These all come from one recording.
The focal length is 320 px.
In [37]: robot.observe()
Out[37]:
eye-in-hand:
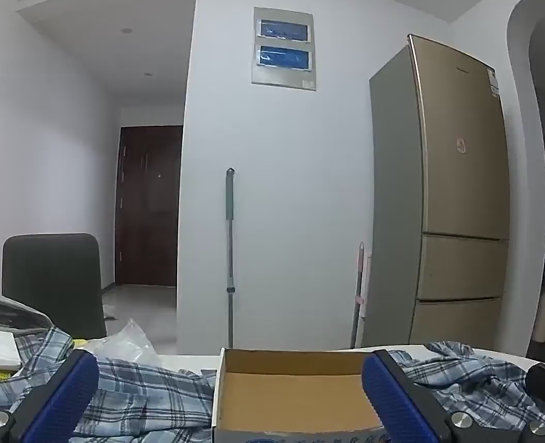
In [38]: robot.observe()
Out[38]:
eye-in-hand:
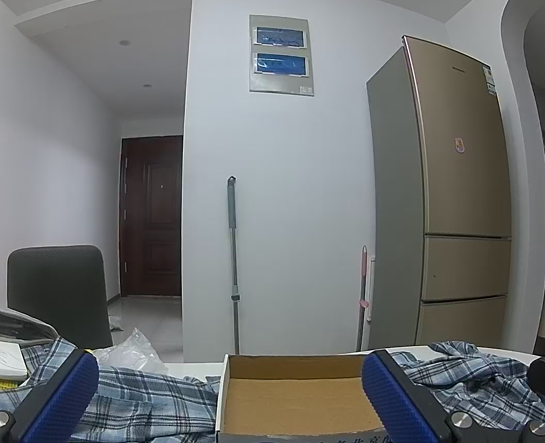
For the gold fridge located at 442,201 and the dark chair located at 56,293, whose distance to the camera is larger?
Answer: gold fridge
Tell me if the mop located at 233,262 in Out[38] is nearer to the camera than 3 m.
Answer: yes
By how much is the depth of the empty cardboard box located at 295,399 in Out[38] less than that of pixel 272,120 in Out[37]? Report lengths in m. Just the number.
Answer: 1.12
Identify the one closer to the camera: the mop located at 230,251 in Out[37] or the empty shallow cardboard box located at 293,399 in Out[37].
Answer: empty shallow cardboard box
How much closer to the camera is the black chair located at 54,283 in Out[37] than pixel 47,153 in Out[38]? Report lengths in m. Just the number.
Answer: 1.23
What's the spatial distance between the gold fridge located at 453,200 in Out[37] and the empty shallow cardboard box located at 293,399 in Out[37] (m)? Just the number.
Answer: 1.04
